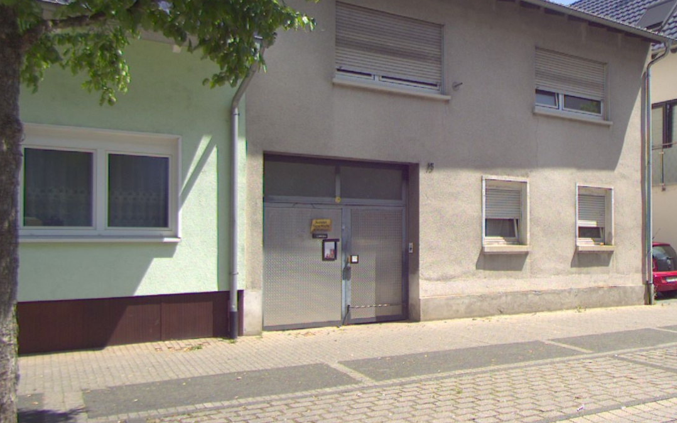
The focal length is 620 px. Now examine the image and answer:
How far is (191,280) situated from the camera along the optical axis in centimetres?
924

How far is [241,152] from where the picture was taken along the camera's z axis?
31.9ft

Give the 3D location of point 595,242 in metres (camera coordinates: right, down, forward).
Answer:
(5.65, 0.66, 12.98)

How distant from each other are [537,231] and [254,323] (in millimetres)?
6109

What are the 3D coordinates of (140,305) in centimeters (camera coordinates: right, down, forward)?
(-268, 126, 896)

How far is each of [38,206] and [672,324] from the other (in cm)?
982

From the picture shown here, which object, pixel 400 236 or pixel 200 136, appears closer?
pixel 200 136

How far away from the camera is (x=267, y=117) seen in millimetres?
9873

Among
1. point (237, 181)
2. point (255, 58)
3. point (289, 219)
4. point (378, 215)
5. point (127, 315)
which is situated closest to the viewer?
point (255, 58)

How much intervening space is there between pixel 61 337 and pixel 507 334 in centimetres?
616

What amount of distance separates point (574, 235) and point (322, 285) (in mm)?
5990

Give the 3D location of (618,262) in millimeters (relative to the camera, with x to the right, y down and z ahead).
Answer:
(6373, 1116, 13375)

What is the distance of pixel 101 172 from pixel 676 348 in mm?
8202

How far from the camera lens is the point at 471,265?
11573 mm

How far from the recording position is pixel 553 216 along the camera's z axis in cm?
1252

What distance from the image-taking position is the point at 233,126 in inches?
377

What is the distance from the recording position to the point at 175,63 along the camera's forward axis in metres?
9.27

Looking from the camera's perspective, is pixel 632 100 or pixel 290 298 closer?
pixel 290 298

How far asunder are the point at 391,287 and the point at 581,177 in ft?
16.6

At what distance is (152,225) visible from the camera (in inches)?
362

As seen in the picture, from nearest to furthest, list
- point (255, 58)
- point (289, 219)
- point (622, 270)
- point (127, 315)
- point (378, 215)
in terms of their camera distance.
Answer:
point (255, 58) → point (127, 315) → point (289, 219) → point (378, 215) → point (622, 270)

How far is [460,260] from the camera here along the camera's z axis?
11441 millimetres

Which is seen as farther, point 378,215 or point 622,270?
point 622,270
